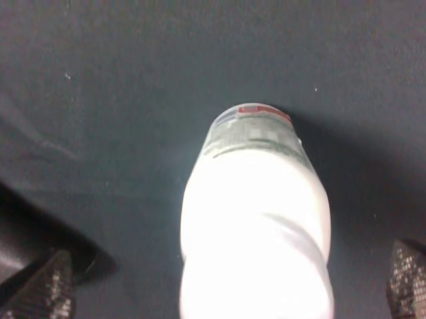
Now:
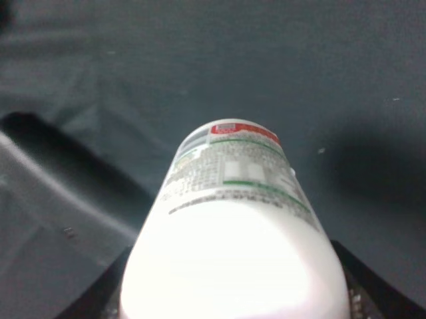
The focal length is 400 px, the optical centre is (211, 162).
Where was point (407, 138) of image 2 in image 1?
[326, 132]
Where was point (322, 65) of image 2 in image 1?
[232, 47]
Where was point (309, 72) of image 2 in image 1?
[218, 54]
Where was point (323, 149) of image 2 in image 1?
hidden
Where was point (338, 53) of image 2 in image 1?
[250, 33]
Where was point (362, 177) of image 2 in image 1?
hidden
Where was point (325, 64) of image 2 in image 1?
[235, 45]
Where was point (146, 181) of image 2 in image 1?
[26, 187]
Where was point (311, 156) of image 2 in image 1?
hidden
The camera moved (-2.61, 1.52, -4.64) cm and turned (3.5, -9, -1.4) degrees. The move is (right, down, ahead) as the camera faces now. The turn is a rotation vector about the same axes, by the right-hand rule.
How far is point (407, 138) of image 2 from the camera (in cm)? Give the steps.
In image 1: (326, 132)
Lens distortion: small
With the camera's turn undone = (326, 132) rotated by (-3.5, 9, 1.4) degrees = (398, 159)
Shift in y = 159 − 138 = 21 px
Pixels from centre = 159 − 162 = -3 px
Depth = (focal length × move down − pixels from centre × move ahead) ÷ shift = (400 × 1.52 − (-3) × (-4.64)) ÷ 21 = (608 − 13.92) ÷ 21 = 594.08 ÷ 21 = 28.3 cm
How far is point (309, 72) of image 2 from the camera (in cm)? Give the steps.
In image 1: (218, 54)
Lens distortion: small
With the camera's turn undone = (218, 54) rotated by (-3.5, 9, 1.4) degrees = (283, 79)
Shift in x = 283 − 309 = -26 px
Pixels from centre = 283 − 211 = 72 px
Depth = (focal length × move right − pixels from centre × move ahead) ÷ shift = (400 × (-2.61) − 72 × (-4.64)) ÷ (-26) = (-1044 − (-334.08)) ÷ (-26) = -709.92 ÷ (-26) = 27.3 cm
